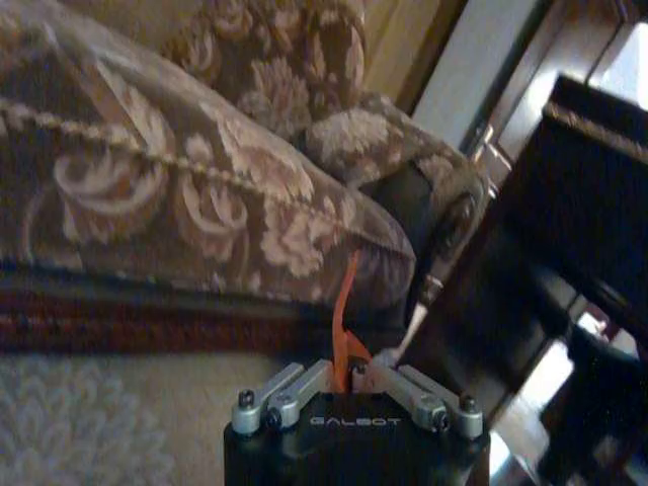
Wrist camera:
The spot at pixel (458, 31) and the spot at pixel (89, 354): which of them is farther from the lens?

the spot at pixel (458, 31)

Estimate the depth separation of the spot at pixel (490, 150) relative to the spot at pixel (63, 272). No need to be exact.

~159cm

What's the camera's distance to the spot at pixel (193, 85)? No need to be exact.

~87cm

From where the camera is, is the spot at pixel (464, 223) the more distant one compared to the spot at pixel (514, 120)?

no

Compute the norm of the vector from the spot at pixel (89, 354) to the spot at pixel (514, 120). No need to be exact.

~243cm

